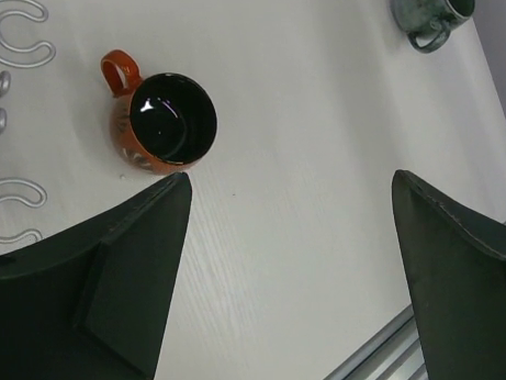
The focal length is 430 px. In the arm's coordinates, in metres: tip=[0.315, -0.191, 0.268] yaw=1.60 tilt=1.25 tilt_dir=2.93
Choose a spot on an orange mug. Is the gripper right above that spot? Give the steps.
Orange mug: pixel (162, 118)
Spot straight below the gripper: (113, 224)
Gap right in the image ≈ 0.027 m
Gap up in the image ≈ 0.089 m
Image right, in the arm's axes = (cos(yaw), sin(yaw)) = (cos(1.60), sin(1.60)) = (-0.029, 1.000)
Image up, in the arm's axes = (-sin(yaw), cos(yaw)) = (-1.000, -0.029)
Move = gap right × image right + gap up × image up = 0.027 × (-0.029, 1.000) + 0.089 × (-1.000, -0.029) = (-0.090, 0.024) m
New position = tip + move = (0.315, -0.191) + (-0.090, 0.024) = (0.225, -0.167) m
Length of the move = √((-0.090)² + 0.024²) = 0.093 m
Lined up (within 0.02 m)? 0.093 ≥ 0.02, so no
